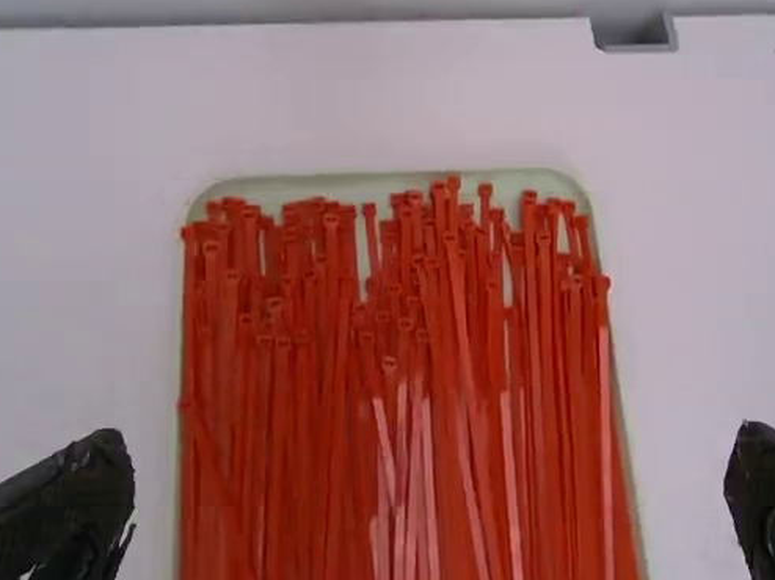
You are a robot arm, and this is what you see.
- how far in front of the tool tip is the pale green tray at (385,181), along the approach
- approximately 31.3 centimeters
- The pale green tray at (385,181): left or right of the hand?
- left
